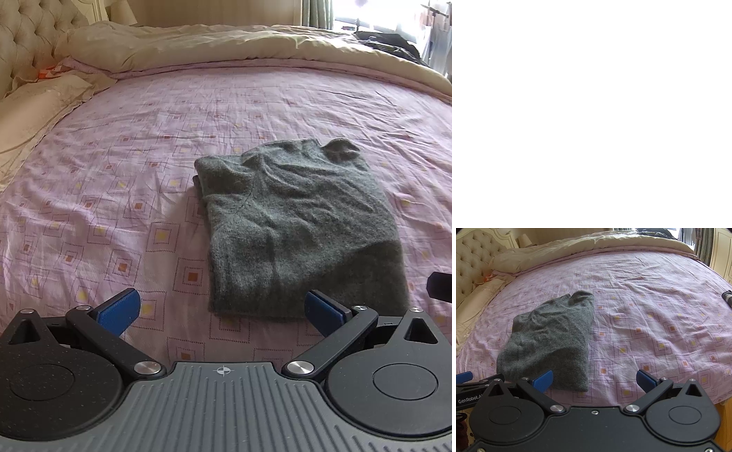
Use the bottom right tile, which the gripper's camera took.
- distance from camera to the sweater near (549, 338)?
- 23.1 cm
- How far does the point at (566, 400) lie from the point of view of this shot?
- 20.2 cm
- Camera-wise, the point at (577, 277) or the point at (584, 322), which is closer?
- the point at (584, 322)
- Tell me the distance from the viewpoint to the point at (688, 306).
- 27.4 cm
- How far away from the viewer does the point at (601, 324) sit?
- 29.0 cm
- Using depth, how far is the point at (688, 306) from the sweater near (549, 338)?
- 35.5 cm
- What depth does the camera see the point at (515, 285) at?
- 62.5 cm
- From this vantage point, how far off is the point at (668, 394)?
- 7.4 cm
